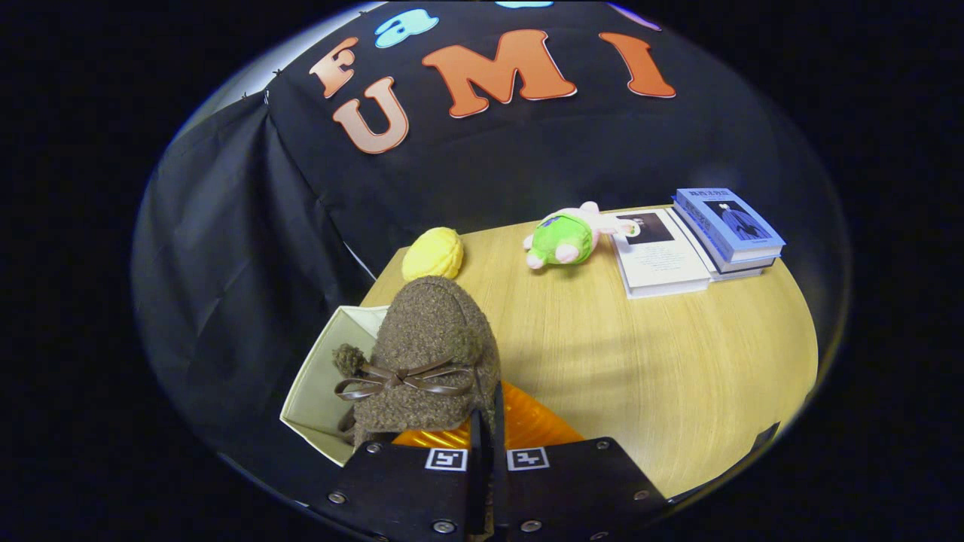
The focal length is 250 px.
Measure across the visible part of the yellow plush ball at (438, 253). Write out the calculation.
Real size ≈ 15.2 cm
Endpoints: (404, 256), (464, 251)
Apparent size = √((464 - 404)² + (256 - 251)²) = 60 px
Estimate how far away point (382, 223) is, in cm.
93.6
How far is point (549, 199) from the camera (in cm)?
72.4
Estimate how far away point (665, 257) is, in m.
0.383
